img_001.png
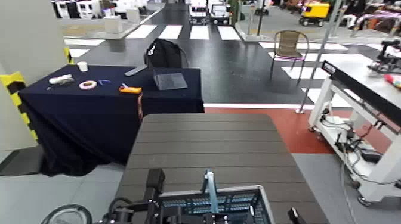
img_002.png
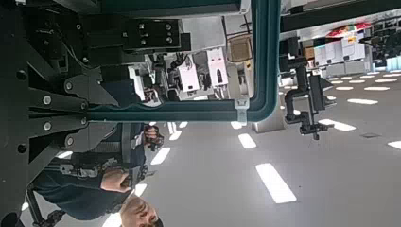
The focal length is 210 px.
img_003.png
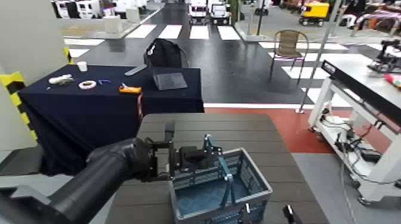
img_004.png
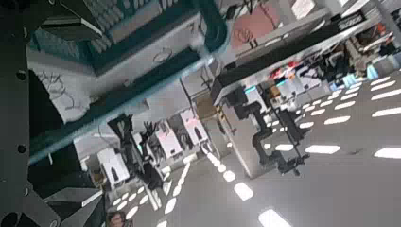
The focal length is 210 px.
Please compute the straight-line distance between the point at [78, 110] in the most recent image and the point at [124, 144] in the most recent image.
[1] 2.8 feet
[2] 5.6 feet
1
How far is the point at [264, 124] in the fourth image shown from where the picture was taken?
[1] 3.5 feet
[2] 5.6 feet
2
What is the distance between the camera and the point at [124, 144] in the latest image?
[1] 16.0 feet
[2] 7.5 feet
2
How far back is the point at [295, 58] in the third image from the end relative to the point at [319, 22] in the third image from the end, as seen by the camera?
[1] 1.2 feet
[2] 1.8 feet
1
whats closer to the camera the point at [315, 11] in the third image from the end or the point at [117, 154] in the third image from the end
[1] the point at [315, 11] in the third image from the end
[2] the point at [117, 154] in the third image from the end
2
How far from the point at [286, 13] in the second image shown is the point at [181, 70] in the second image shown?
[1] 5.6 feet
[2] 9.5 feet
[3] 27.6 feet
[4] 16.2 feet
4
